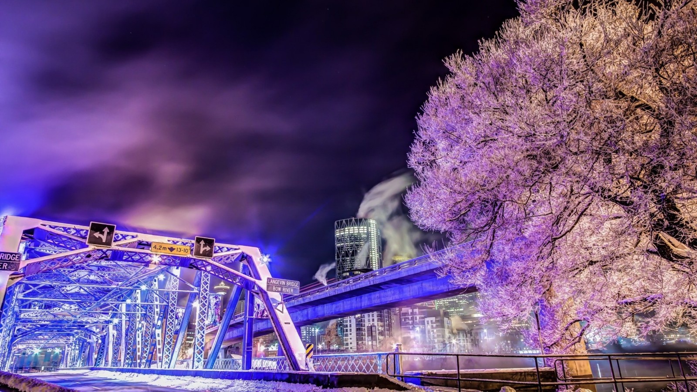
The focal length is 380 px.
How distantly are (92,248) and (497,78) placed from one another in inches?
712

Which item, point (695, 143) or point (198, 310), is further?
point (198, 310)

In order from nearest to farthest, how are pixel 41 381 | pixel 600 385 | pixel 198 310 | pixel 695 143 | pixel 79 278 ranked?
1. pixel 41 381
2. pixel 695 143
3. pixel 198 310
4. pixel 79 278
5. pixel 600 385

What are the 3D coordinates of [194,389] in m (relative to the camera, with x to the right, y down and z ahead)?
(-5.25, 6.59, 13.02)

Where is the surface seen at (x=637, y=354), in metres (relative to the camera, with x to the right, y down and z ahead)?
(6.14, 3.38, 8.12)

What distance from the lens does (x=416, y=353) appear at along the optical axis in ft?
31.2

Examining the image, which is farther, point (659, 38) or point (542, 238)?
point (542, 238)

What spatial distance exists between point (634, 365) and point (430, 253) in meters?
85.2

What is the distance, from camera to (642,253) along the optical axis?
985 cm

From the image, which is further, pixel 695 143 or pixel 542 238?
pixel 542 238

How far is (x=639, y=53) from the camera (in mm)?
8305

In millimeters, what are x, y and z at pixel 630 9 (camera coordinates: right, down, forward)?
(6907, -4571, 9344)

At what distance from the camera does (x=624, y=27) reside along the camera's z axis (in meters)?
9.06

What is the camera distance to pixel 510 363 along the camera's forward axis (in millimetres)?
70312

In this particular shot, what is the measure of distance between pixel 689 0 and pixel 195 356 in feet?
91.7

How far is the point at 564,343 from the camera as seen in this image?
43.6 feet

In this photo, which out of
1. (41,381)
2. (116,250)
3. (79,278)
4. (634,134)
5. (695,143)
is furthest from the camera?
(79,278)

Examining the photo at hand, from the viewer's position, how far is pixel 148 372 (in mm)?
21891

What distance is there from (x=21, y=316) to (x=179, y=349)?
27.1m

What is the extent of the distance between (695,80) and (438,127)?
6678 millimetres

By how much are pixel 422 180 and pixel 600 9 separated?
678 cm

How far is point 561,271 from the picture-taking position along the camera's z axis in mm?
11500

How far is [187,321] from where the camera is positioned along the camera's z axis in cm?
2538
